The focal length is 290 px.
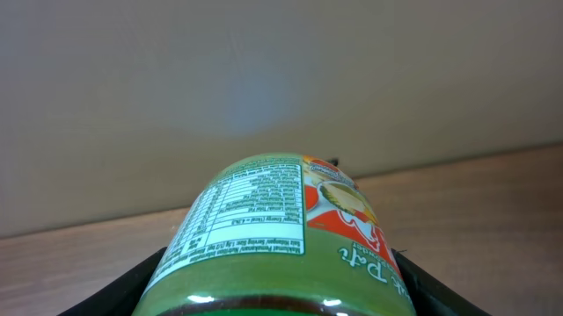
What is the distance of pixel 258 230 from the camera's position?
6.5 cm

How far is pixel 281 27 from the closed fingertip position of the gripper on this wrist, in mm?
244

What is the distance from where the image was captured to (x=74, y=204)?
0.471 metres

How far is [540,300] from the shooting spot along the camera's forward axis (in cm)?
31.6

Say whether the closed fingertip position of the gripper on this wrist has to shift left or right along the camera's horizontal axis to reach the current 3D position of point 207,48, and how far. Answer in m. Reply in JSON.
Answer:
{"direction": "left", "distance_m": 0.073}

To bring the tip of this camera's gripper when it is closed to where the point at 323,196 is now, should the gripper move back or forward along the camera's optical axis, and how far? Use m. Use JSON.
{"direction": "back", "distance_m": 0.017}

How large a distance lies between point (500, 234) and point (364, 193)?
6.95 inches

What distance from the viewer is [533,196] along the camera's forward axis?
0.388 m

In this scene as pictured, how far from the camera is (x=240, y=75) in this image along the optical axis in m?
0.315

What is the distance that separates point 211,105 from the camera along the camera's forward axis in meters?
0.343

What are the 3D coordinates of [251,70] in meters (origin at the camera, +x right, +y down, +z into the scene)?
(-0.030, -0.094, 0.310)

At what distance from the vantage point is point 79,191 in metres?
0.449

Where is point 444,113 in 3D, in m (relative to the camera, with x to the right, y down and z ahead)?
(0.218, -0.057, 0.372)

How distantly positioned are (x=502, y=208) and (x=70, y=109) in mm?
568

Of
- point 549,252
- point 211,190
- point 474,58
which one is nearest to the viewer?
point 211,190

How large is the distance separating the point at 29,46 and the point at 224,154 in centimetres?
23.6

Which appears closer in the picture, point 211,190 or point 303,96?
point 211,190

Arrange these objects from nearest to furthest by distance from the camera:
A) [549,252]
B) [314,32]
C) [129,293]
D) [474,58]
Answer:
1. [129,293]
2. [314,32]
3. [474,58]
4. [549,252]

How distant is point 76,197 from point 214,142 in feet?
0.862

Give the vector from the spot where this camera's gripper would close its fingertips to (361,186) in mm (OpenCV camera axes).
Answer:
(131, 11, 352)

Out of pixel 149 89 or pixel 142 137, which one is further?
pixel 142 137

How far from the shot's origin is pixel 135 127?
1.183ft

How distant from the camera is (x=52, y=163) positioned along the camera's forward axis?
0.399 meters

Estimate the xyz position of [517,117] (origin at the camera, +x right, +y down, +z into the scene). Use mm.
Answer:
(326, -55, 385)

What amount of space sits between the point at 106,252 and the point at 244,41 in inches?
15.88

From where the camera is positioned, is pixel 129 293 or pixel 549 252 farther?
pixel 549 252

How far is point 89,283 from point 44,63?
0.324 metres
